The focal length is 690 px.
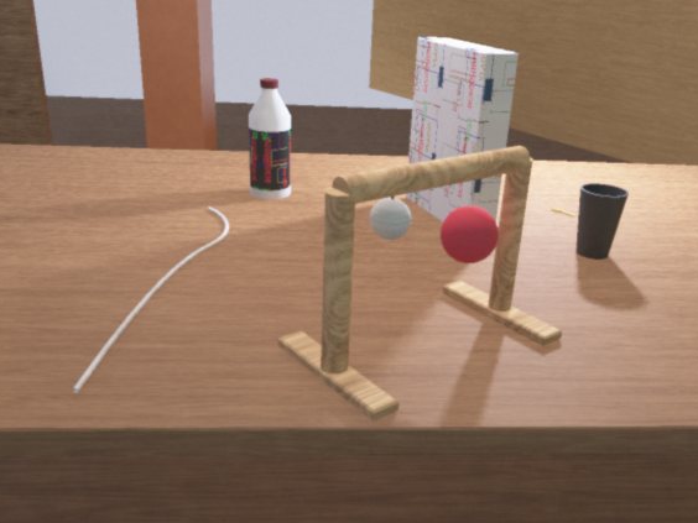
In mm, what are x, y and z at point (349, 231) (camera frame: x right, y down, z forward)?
(1, -26, 607)

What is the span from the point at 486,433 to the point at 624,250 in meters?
0.54

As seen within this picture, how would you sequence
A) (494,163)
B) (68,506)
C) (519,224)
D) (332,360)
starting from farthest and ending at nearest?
(68,506) → (519,224) → (494,163) → (332,360)

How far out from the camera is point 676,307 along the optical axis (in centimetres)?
85.3

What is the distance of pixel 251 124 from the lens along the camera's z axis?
114.7 cm

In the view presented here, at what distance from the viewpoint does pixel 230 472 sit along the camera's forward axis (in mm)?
1501

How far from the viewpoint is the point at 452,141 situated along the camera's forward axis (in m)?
1.06

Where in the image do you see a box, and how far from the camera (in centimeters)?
[459, 116], 102.8 centimeters

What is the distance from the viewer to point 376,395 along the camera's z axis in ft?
2.07

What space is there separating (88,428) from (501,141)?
2.270 feet

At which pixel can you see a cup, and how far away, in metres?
(598, 218), 0.961 metres

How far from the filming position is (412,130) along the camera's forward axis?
1171mm

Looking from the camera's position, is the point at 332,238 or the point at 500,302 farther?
the point at 500,302

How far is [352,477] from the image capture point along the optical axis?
149.9cm

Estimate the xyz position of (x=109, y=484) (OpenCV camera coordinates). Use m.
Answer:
(-0.504, 0.469, 1.458)

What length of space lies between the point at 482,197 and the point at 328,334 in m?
0.48

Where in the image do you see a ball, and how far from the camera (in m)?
(469, 234), 0.699 m

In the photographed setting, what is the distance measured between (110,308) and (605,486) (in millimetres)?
1182

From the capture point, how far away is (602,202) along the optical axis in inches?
37.34

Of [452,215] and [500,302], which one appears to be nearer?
[452,215]
